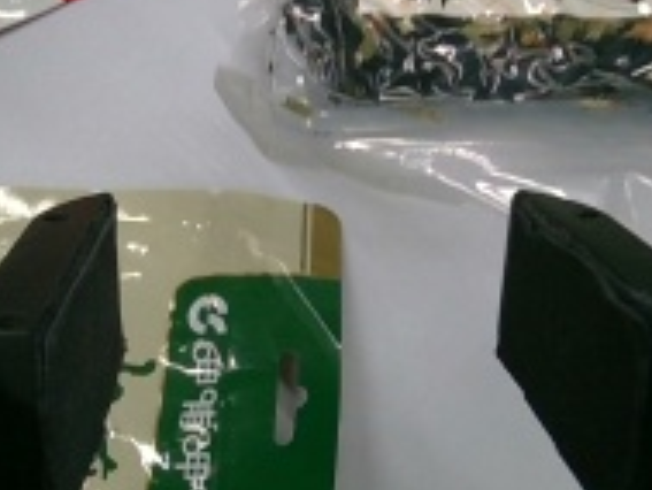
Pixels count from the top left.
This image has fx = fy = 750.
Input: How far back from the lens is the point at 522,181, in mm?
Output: The point at 522,181 sits about 236 mm away.
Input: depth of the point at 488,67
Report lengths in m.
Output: About 0.239 m.
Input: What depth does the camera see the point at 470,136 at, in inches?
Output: The camera is 9.5 in from the point at 470,136.
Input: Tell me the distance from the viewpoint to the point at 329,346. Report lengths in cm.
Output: Somewhere near 19.9 cm.
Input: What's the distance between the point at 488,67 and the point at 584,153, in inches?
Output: Around 1.6 in.
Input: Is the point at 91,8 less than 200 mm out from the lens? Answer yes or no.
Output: No
